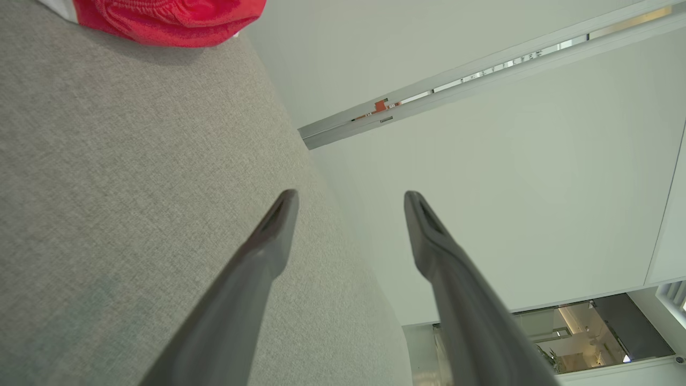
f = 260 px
In camera coordinates, pixel (385,288) has a depth of 1065 millimeters.
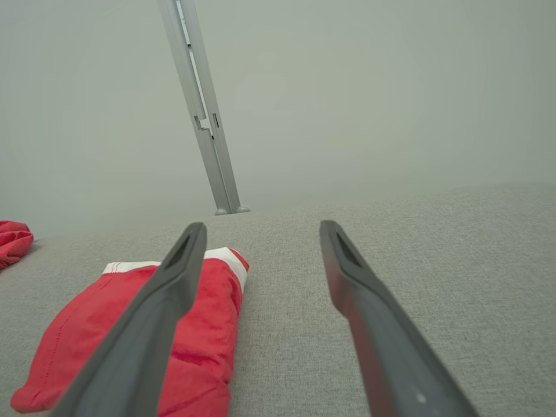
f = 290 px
In camera coordinates, pixel (55,149) has a depth of 759 millimeters.
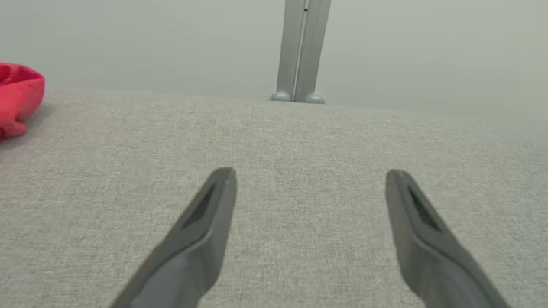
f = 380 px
In camera coordinates, pixel (37,240) has a depth of 210 millimeters.
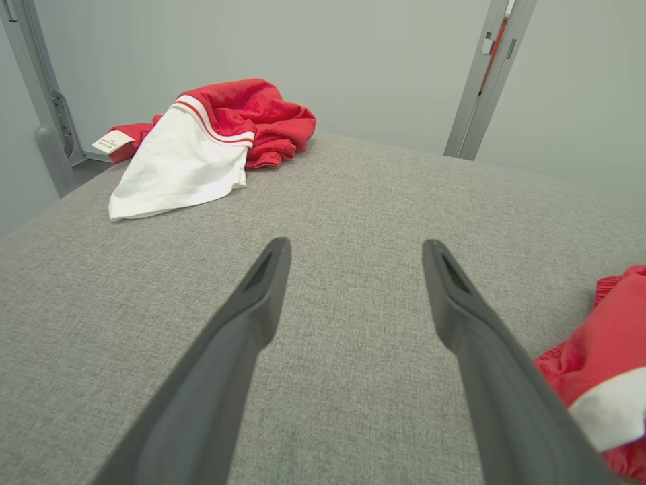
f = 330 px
In camera coordinates, pixel (406,150) has a depth of 435 millimeters.
